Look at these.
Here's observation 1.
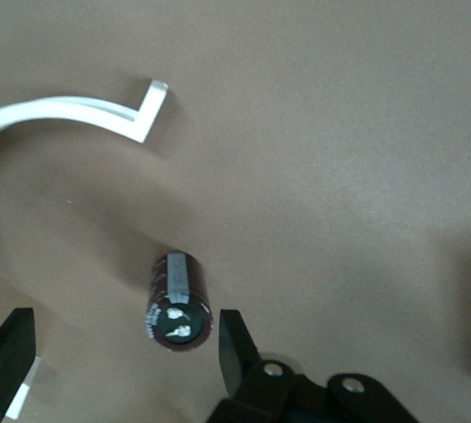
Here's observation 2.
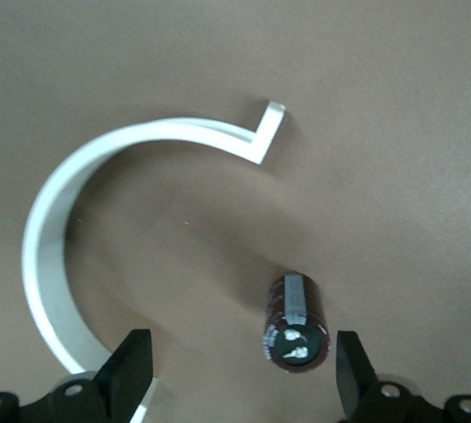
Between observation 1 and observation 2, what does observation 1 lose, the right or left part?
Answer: left
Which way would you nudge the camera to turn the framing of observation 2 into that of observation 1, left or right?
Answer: right
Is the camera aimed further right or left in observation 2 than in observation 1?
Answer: left
